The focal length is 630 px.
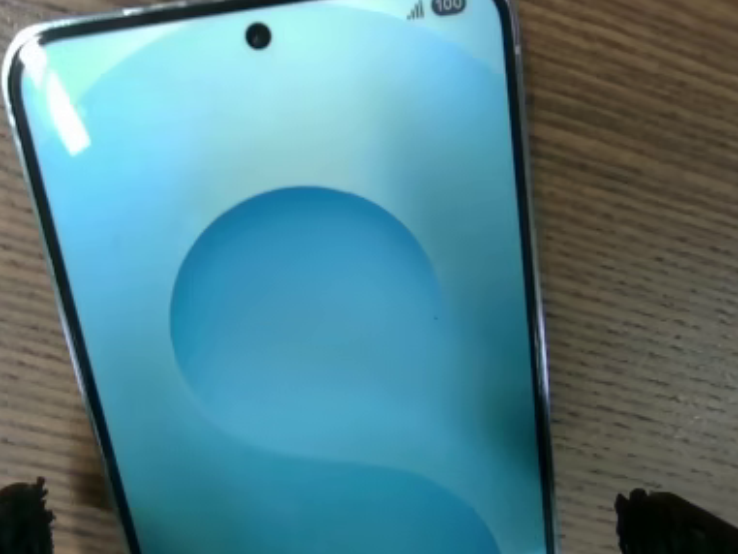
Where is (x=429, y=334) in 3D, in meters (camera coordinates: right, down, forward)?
(0.009, 0.009, 0.099)

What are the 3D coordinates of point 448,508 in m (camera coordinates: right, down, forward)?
(0.013, 0.039, 0.105)

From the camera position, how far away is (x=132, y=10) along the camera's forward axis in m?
0.089

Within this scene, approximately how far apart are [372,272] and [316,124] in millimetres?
23

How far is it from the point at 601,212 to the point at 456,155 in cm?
2.8

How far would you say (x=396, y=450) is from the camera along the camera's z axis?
10.2cm

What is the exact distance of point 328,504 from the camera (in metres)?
0.102

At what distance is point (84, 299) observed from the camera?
0.304 ft

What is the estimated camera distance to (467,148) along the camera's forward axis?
0.305 feet

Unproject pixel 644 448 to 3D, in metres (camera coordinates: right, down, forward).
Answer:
(0.049, 0.031, 0.112)

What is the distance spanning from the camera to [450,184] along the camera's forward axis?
0.094 m

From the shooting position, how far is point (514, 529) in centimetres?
10.8

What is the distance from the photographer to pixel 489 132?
0.093 meters

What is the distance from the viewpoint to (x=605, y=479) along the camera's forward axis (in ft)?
0.370

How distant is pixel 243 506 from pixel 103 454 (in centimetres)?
2.4

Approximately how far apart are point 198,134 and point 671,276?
8.0 centimetres

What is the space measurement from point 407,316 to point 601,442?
44 mm

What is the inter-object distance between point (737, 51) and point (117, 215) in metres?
0.099
